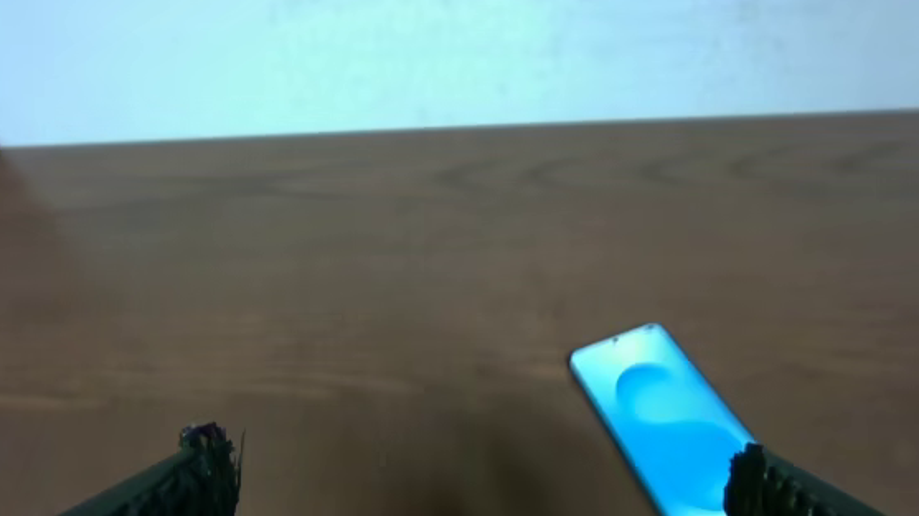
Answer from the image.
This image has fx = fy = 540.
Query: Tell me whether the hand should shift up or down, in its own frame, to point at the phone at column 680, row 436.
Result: Down.
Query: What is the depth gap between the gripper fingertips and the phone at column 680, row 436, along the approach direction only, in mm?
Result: Approximately 178 millimeters.
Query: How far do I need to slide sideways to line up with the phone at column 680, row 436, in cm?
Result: 12 centimeters right.
